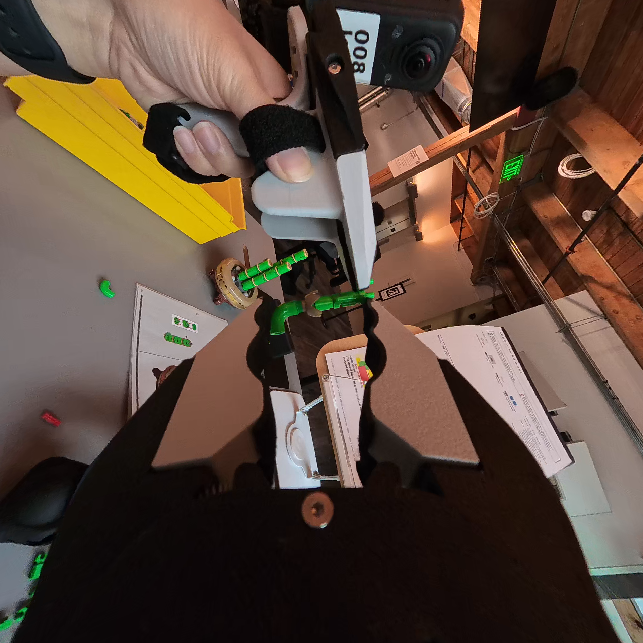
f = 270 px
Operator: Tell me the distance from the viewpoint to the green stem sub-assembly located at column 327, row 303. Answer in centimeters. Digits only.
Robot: 14.4
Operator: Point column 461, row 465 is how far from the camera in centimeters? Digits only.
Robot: 6.1
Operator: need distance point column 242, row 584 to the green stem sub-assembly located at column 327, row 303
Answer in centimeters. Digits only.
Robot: 11.5
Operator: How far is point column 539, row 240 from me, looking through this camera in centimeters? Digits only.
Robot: 451.3
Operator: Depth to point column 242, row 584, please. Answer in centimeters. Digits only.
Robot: 4.1
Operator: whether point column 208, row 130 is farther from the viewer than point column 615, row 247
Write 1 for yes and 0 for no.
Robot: 0
